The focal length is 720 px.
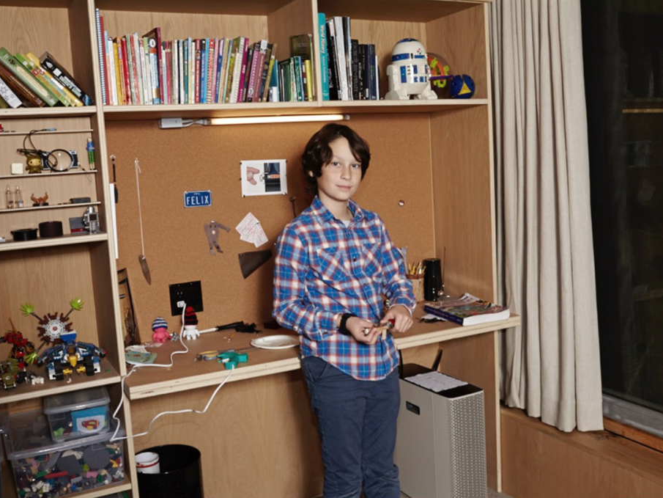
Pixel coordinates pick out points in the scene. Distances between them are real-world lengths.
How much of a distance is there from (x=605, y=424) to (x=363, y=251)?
1084mm

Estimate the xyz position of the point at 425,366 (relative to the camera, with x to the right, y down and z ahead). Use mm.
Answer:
(393, 491, 3001)

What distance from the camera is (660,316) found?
2.31 m

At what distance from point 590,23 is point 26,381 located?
6.96 feet

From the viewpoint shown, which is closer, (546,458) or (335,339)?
(335,339)

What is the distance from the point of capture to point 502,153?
2.69 metres

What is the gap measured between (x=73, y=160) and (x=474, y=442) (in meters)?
1.63

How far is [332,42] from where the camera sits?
2.36 m

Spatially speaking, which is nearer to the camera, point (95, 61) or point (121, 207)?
point (95, 61)

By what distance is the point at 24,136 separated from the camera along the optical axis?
221 cm

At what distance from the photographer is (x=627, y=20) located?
90.0 inches

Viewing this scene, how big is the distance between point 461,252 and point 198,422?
3.88ft

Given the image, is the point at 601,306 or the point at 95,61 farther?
the point at 601,306

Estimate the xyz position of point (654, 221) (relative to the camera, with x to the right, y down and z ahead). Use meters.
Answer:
(1.03, -0.09, 2.29)

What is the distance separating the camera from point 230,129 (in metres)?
2.54

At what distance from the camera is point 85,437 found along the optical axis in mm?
2092

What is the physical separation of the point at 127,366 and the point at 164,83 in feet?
2.86

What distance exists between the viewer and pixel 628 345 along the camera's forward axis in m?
2.44

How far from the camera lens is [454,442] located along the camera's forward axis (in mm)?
2446

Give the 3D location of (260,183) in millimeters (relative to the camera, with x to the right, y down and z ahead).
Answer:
(-259, -237, 2610)

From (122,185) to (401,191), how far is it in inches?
43.3
